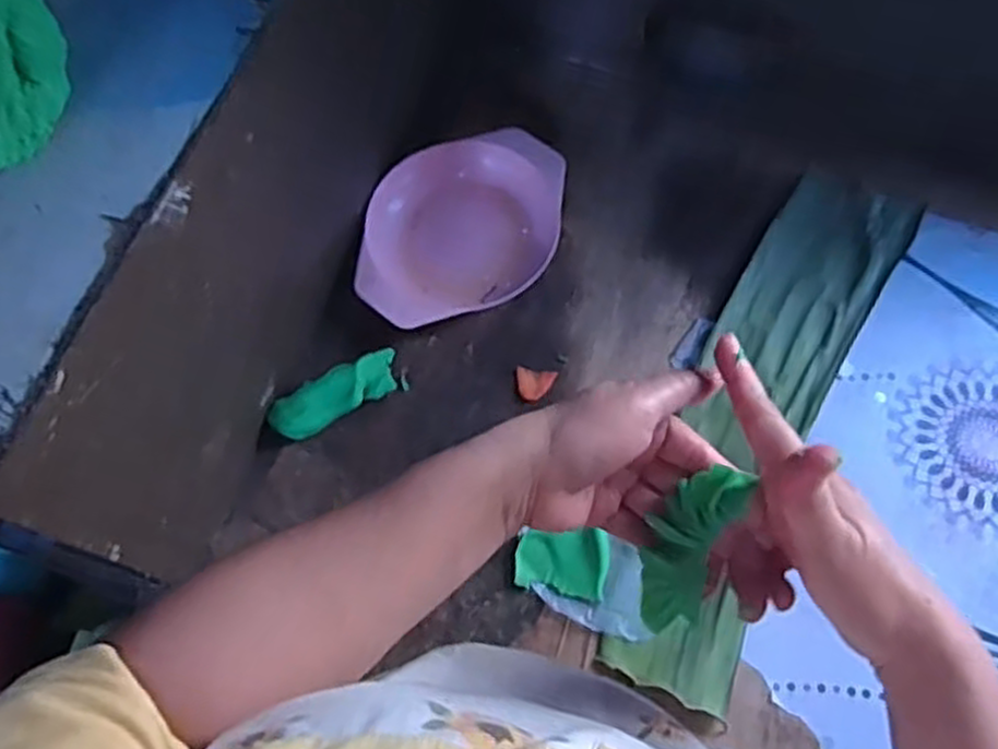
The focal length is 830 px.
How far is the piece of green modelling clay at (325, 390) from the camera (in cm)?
60.5
